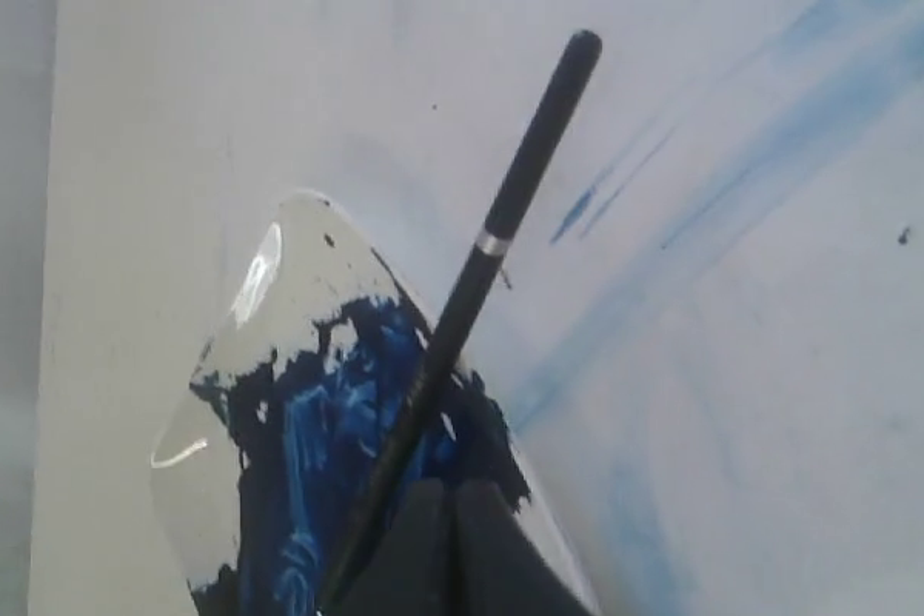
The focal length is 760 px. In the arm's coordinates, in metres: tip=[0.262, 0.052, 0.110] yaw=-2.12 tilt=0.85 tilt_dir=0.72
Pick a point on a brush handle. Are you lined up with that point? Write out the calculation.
Brush handle: at (582, 53)
Going straight down, the gripper lands at: (750, 439)
Offset right in the picture ≈ -0.058 m
Offset up in the picture ≈ 0.103 m
Picture right, in the arm's axes = (cos(yaw), sin(yaw)) = (cos(-2.12), sin(-2.12)) = (-0.522, -0.853)
Picture up, in the arm's axes = (-sin(yaw), cos(yaw)) = (0.853, -0.522)
Move = offset right * picture right + offset up * picture up = -0.058 * (-0.522, -0.853) + 0.103 * (0.853, -0.522) = (0.118, -0.004) m
New position = tip + move = (0.262, 0.052) + (0.118, -0.004) = (0.380, 0.048) m
Distance to move = sqrt(0.118^2 + (-0.004)^2) = 0.118 m
Lined up (within 0.02 m)? 0.118 >= 0.02, so no
